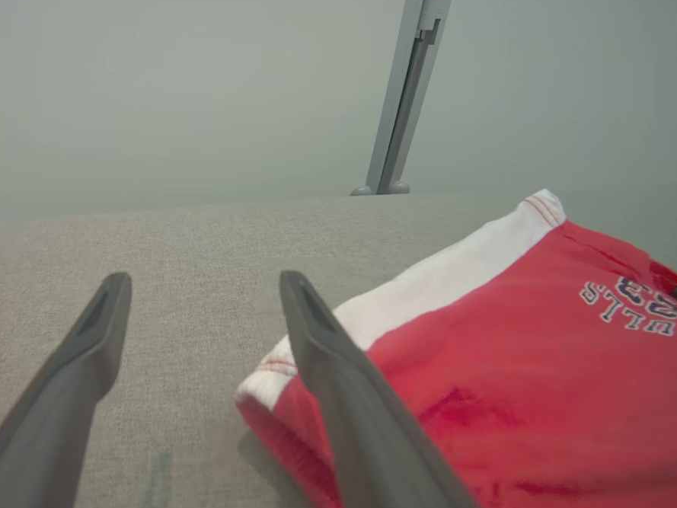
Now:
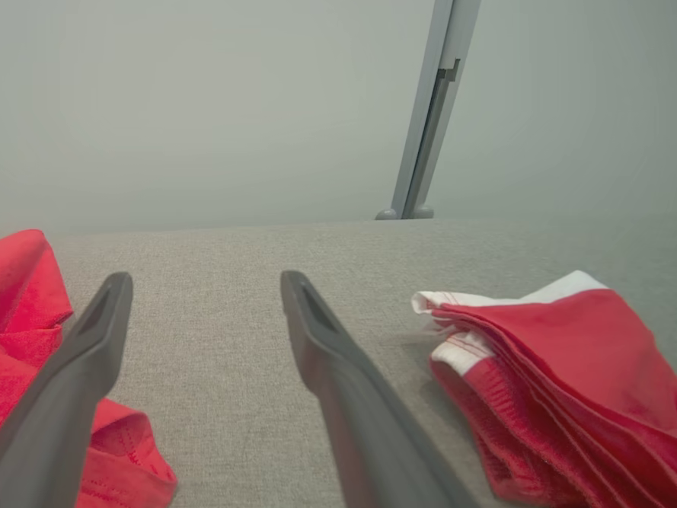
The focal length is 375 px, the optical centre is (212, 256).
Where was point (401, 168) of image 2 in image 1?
[377, 141]
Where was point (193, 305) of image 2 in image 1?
[136, 304]
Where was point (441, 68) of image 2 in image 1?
[419, 30]
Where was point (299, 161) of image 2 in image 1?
[268, 133]
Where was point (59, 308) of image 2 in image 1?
out of view
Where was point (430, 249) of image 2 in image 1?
[423, 227]
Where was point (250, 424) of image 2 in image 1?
[209, 479]
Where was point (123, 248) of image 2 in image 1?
[57, 234]
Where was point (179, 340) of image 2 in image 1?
hidden
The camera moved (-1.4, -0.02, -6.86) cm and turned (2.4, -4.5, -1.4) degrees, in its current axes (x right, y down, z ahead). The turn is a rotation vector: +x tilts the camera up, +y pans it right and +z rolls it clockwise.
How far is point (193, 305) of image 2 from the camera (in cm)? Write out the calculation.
Match in image 1: (136, 304)
Lens distortion: small
With the camera's turn undone = (136, 304) rotated by (-2.4, 4.5, 1.4) degrees = (165, 318)
Shift in x = 165 - 193 = -28 px
Pixels from centre = 165 - 212 = -47 px
Depth = (focal length * move right - pixels from centre * move ahead) / shift = (375 * (-1.4) - (-47) * (-6.86)) / (-28) = (-525 - 322.42) / (-28) = -847.42 / (-28) = 30.3 cm
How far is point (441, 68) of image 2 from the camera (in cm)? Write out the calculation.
Match in image 1: (419, 30)
Lens distortion: too large to triangulate
Depth by eye: about 61.3 cm
